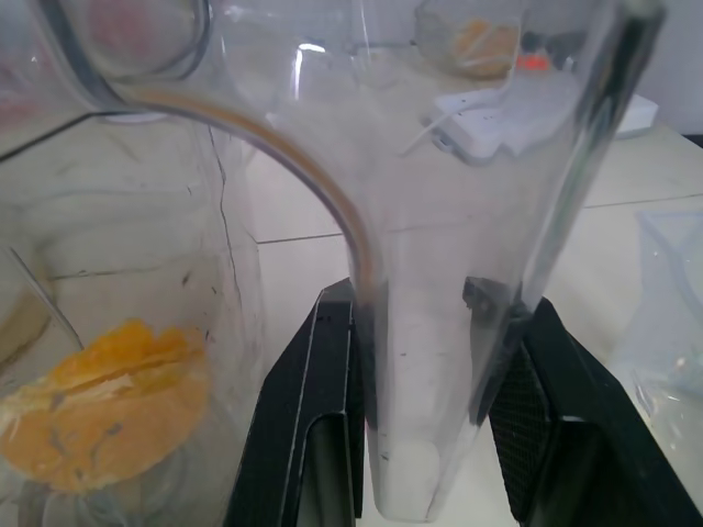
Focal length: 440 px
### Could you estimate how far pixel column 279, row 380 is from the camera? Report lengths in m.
Depth: 0.063 meters.

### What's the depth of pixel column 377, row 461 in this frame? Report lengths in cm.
The camera is 8.5 centimeters from pixel column 377, row 461.

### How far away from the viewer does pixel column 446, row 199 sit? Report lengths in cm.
Roughly 10.7 centimeters.

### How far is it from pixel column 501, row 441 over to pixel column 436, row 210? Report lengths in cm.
Roughly 4.9 centimeters.

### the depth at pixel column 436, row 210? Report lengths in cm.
That's 9.7 centimeters.

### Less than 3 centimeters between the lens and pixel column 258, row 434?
No

